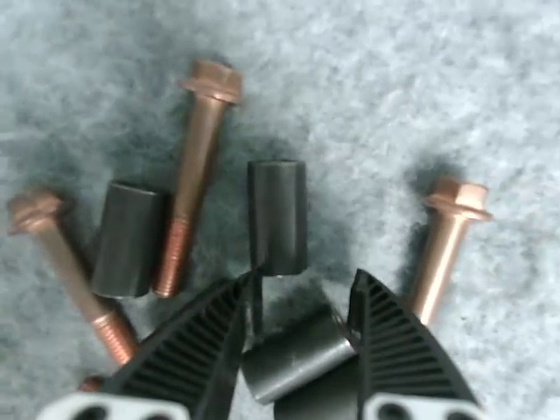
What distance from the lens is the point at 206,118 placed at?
0.113m

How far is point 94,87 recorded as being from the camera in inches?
4.84

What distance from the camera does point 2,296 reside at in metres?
0.133

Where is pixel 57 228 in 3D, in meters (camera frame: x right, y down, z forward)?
(-0.071, 0.006, 0.121)

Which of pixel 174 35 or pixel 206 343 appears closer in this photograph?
pixel 206 343

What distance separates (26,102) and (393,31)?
0.378ft

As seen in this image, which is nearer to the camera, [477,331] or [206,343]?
[206,343]

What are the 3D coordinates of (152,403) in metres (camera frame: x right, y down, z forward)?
(-0.025, 0.034, 0.071)

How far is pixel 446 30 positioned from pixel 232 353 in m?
0.108

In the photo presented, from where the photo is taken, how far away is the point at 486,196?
120 millimetres

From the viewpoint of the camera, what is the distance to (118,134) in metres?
0.124

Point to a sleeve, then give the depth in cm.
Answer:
(297, 355), 11.7 cm

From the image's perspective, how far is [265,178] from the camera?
111mm

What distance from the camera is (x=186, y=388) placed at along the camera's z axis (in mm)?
81

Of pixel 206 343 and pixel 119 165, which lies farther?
pixel 119 165

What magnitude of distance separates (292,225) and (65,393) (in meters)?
0.100

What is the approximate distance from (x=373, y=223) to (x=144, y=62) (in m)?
0.086

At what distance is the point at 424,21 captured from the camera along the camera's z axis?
0.116 metres
